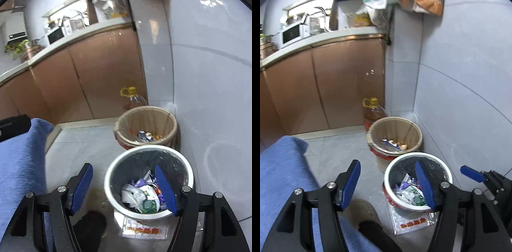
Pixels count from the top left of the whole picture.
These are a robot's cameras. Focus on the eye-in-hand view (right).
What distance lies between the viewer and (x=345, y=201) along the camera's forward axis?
64 millimetres

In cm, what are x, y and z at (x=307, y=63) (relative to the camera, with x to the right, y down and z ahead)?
(-48.2, -38.9, 54.3)

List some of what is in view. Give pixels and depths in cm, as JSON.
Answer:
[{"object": "white waste bin", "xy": [390, 191], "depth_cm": 33.2}]

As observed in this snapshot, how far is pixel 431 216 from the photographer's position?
437mm

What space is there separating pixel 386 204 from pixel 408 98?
24.13 inches

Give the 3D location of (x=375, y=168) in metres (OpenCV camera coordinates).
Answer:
(-0.067, 0.273, 0.742)

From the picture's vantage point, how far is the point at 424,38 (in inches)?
16.84

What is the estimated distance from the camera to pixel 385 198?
57.9cm

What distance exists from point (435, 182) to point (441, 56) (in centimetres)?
45.4

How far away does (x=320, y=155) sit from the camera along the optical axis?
790mm

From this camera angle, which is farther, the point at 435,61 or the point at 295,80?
the point at 295,80

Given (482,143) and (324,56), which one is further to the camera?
(324,56)

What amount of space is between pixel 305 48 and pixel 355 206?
93.2 cm

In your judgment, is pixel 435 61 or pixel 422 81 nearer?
pixel 435 61

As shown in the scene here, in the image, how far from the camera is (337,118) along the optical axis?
2.787 ft

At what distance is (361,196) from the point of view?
58.2cm

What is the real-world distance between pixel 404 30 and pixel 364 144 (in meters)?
0.797

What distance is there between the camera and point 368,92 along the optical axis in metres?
0.769
